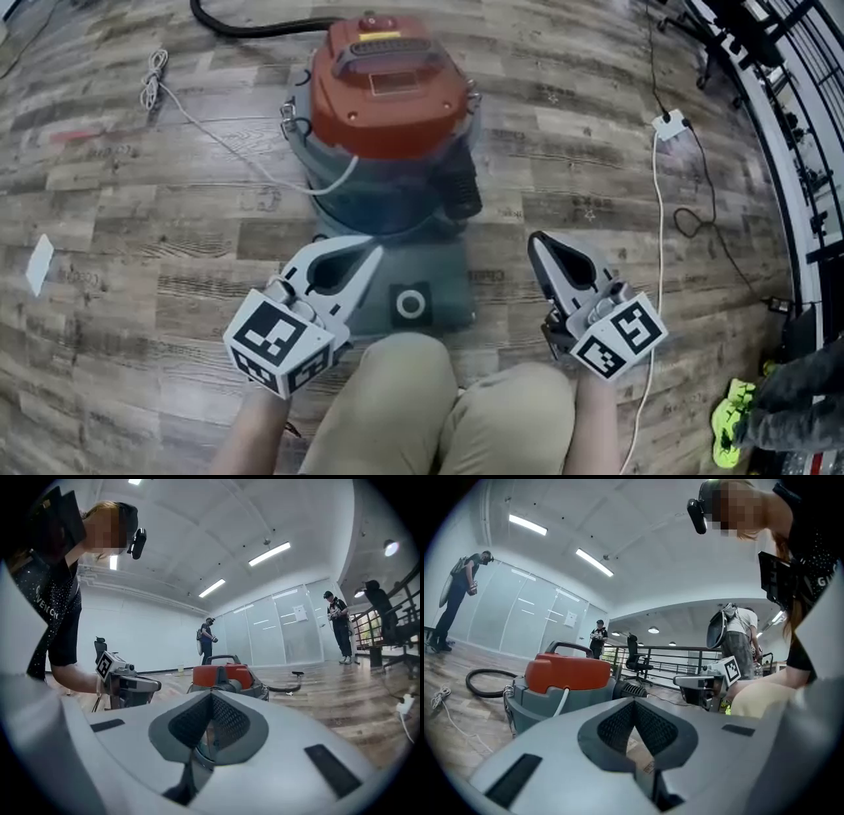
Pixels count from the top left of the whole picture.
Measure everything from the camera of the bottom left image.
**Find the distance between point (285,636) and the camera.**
Approximately 2.72 m.

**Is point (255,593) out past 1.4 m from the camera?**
Yes.

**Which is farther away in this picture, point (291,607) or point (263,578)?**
Point (263,578).

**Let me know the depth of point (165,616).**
Approximately 4.12 m.

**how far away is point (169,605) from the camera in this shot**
Approximately 4.31 m.

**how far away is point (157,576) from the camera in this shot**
Approximately 3.45 m.

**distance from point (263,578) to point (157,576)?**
Approximately 4.34 m.

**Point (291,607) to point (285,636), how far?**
Approximately 0.99 m.

